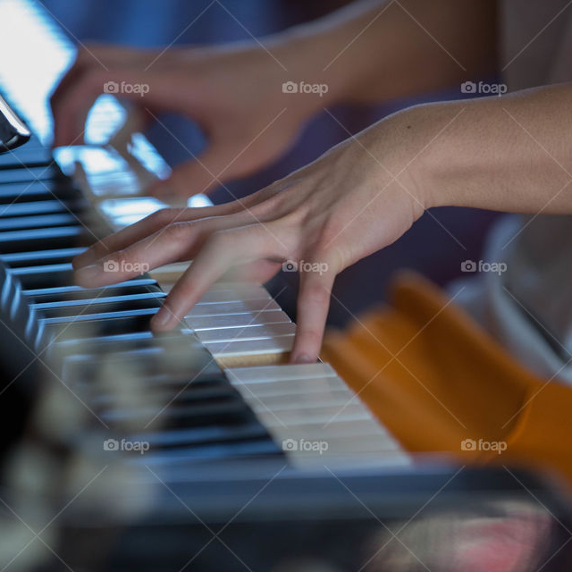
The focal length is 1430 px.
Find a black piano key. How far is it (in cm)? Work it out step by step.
Position in the image: (207, 453)
Endpoints: (129, 458), (279, 448)
Apparent span = sqrt((279 - 129)**2 + (458 - 448)**2) = 150 px
Physical span ~ 7.5 cm
Depth = focal length * physical span / apparent span = 1430 * 7.5 / 150 = 71.5 cm
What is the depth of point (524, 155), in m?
0.88
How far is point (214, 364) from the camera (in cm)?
80.2
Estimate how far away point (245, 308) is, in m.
0.88
